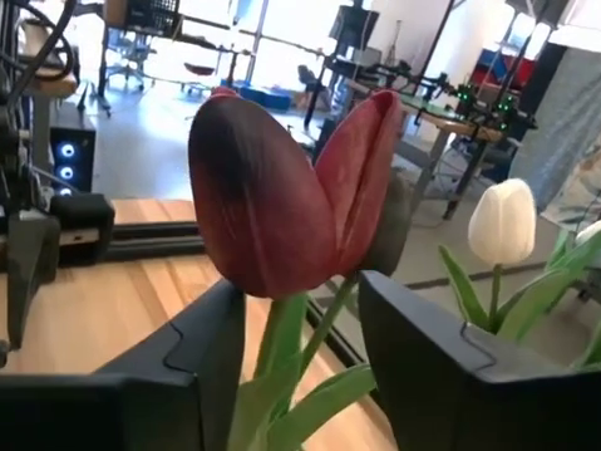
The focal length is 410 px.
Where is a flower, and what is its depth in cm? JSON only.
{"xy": [503, 217], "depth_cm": 21.4}
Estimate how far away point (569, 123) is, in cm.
420.5
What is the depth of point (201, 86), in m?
4.878
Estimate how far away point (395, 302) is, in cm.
8.5
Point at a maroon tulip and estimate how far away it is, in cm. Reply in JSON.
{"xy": [289, 215], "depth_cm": 9.3}
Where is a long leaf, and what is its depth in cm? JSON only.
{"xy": [353, 383], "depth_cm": 15.7}
